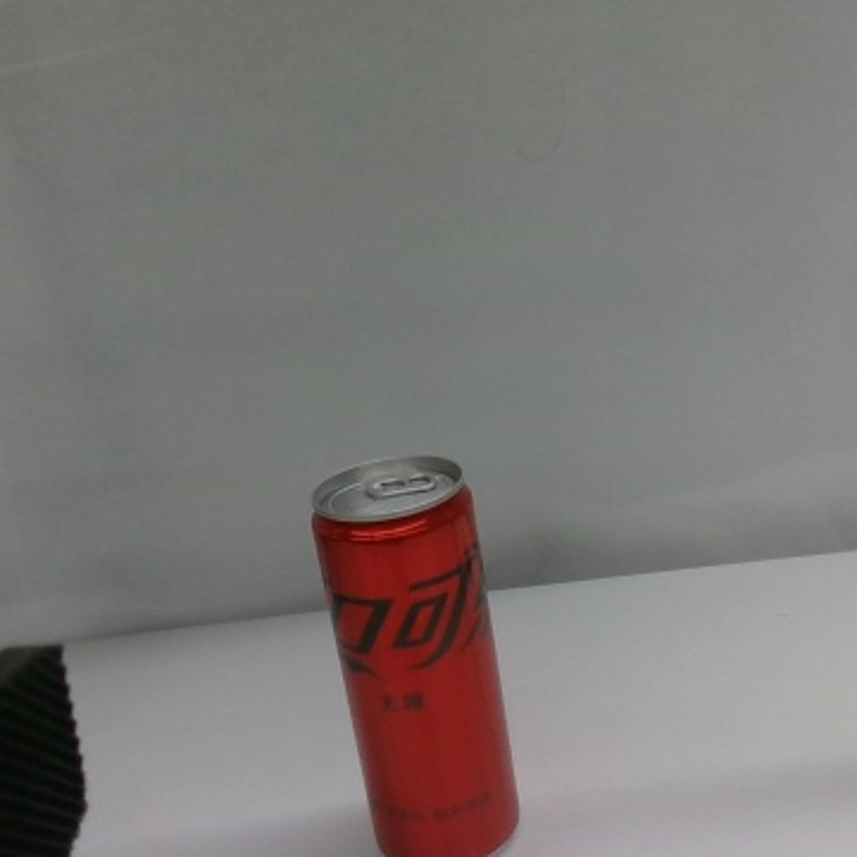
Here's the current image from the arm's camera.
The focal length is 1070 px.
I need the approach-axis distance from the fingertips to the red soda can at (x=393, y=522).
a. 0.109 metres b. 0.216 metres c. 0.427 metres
b
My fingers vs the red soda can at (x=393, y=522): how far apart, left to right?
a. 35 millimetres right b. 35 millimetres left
b
